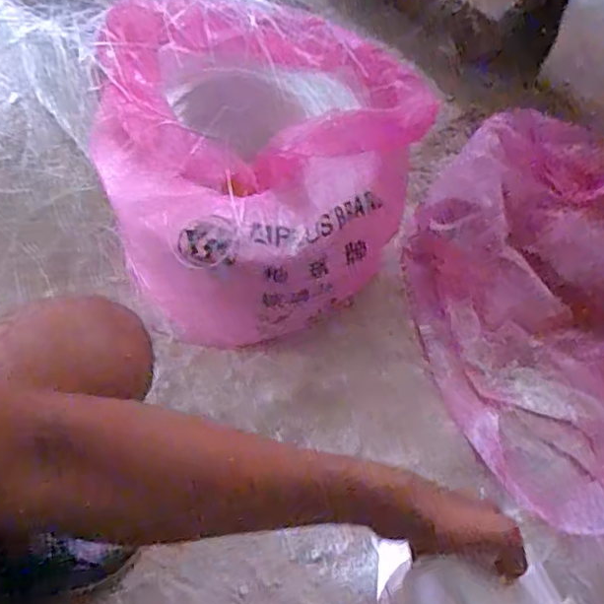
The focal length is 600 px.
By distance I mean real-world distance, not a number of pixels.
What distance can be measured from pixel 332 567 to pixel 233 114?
0.56 metres

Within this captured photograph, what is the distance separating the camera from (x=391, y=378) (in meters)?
0.86

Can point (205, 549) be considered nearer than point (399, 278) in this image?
Yes

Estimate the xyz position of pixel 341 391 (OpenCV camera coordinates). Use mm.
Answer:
(56, 129, 861)

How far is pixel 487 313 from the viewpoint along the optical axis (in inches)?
33.93

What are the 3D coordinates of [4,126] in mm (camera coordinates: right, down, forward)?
(-482, -283, 969)

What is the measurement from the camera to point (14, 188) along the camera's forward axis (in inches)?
37.41

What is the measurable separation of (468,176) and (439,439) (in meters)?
0.38

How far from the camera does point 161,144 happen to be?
623mm

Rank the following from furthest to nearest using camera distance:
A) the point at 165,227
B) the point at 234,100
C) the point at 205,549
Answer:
the point at 205,549 → the point at 234,100 → the point at 165,227

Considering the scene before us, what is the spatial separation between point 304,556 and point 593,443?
1.336 feet

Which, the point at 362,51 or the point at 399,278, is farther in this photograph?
the point at 399,278

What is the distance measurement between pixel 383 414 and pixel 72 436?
22.53 inches

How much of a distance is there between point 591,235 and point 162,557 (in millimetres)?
734

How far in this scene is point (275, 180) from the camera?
0.64 metres

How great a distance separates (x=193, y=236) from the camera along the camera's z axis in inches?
24.00

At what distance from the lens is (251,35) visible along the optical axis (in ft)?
2.15

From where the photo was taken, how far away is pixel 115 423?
1.163 feet

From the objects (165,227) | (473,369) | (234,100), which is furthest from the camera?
(473,369)

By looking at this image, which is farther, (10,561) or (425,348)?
(425,348)

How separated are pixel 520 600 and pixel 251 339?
0.50m

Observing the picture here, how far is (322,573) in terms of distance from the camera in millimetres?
736

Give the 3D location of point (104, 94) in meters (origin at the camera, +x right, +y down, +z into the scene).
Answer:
(-0.215, -0.226, 0.655)
